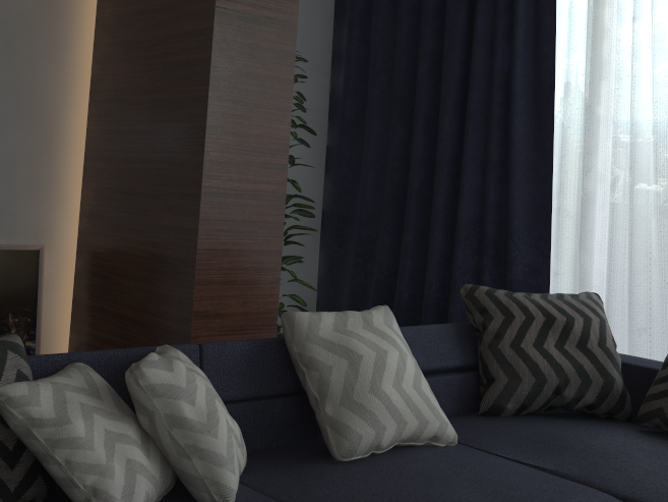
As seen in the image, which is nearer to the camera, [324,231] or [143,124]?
[143,124]

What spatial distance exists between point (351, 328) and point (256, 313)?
120 cm

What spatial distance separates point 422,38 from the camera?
4.88 metres

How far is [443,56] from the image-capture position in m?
4.78

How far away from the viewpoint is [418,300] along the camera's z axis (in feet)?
16.5

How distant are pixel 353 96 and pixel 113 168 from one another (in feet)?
5.61

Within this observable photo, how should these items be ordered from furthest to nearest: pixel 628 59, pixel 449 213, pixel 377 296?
pixel 377 296
pixel 449 213
pixel 628 59

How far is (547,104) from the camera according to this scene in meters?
4.37

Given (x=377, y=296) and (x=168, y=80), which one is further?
(x=377, y=296)

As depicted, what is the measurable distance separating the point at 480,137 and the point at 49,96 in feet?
7.25

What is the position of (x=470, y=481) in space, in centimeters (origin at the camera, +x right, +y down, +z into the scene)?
(36, 60, 250)

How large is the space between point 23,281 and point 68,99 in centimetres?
93

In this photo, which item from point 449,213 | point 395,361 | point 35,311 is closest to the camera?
point 395,361

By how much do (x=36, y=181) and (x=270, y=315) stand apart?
140 centimetres

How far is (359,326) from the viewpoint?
281 cm

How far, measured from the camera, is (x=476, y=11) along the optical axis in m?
4.62

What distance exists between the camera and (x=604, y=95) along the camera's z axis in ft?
13.9

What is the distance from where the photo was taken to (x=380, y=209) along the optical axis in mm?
5190

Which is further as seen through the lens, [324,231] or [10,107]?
[324,231]

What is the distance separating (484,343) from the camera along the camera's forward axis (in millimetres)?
3354

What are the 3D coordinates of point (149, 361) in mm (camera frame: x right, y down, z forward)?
(-433, 258, 2147)

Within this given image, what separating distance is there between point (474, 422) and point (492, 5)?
7.73 ft

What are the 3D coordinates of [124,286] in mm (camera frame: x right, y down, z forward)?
(-950, 160, 4095)
